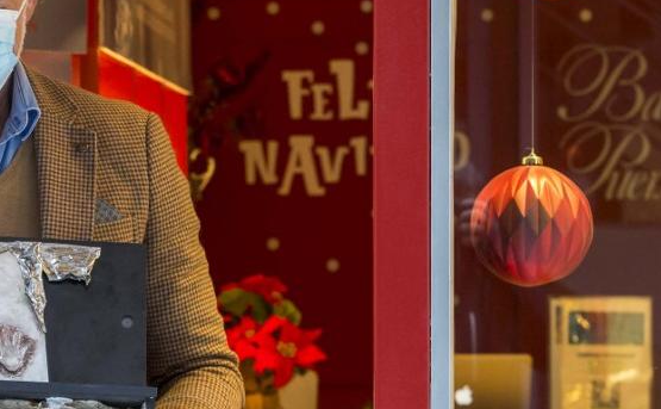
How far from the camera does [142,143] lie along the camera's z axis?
243 centimetres

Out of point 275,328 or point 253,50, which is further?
point 253,50

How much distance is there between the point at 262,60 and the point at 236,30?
9.4 inches

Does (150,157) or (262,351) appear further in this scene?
(262,351)

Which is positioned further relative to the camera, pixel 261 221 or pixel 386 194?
pixel 261 221

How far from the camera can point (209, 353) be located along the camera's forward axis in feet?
7.78

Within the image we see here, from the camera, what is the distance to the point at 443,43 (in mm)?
2548

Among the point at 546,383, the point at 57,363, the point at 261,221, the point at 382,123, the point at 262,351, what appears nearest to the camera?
the point at 57,363

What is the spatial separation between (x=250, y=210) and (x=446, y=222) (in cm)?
522

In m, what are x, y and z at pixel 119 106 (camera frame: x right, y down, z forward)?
(-0.30, -0.14, 2.46)

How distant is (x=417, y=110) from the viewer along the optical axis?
2548 millimetres

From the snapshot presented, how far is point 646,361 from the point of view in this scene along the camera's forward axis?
10.5ft

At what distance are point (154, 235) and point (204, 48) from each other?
5429mm

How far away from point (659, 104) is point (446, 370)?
0.70m

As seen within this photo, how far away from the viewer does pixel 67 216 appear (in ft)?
7.46

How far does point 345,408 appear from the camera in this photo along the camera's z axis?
24.3 ft

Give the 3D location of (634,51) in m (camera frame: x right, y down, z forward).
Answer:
(0.54, -0.27, 3.12)

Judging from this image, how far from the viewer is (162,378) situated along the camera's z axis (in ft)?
7.86

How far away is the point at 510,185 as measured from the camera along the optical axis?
105 inches

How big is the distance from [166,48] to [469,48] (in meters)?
3.24

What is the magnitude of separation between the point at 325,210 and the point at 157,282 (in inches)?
212

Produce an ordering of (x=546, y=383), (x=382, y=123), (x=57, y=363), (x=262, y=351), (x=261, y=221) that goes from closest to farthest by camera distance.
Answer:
(x=57, y=363) → (x=382, y=123) → (x=546, y=383) → (x=262, y=351) → (x=261, y=221)

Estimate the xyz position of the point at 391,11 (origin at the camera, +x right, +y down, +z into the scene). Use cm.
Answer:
(9, -28, 255)
